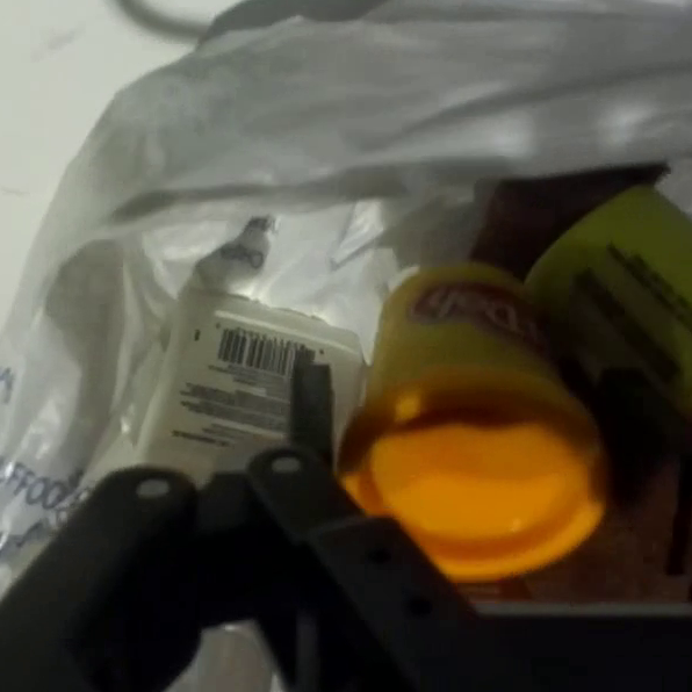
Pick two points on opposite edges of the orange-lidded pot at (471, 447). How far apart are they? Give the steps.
Physical span ≈ 6.4 cm
Edge pixels: (388, 298), (530, 570)
Span in pixels = √((530 − 388)² + (570 − 298)²) = 307 px
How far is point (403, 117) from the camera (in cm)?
15.4
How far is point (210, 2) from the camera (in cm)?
19.1
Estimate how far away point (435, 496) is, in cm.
15.0
